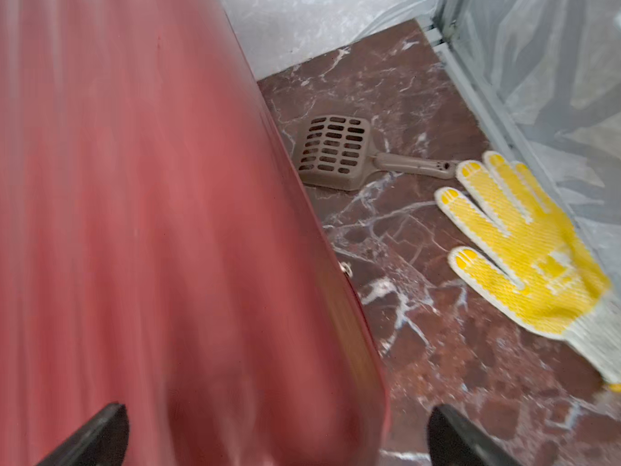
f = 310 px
Which one's nearer, pixel <481, 28> or pixel <110, 203>? Pixel <110, 203>.
Is it pixel <434, 22> or pixel <472, 361> that's closer to the camera? Pixel <472, 361>.
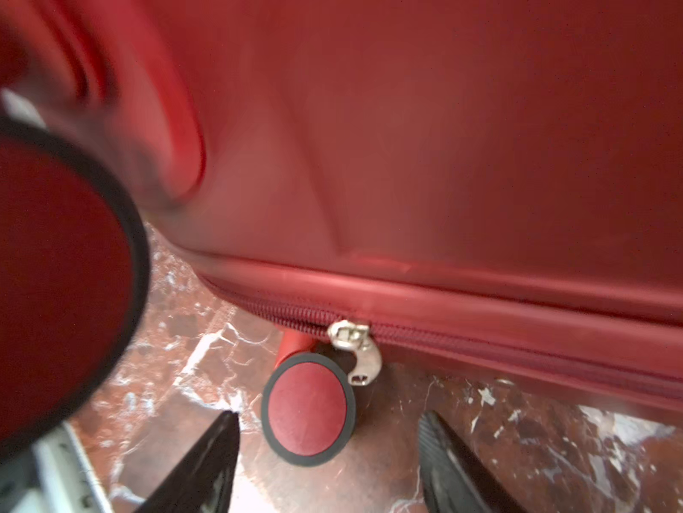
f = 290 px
Which one's nearer, pixel <380, 485> or pixel <220, 301>? Pixel <380, 485>.
Is it pixel <125, 494> or pixel <589, 446> that's closer to the camera? Pixel <589, 446>.
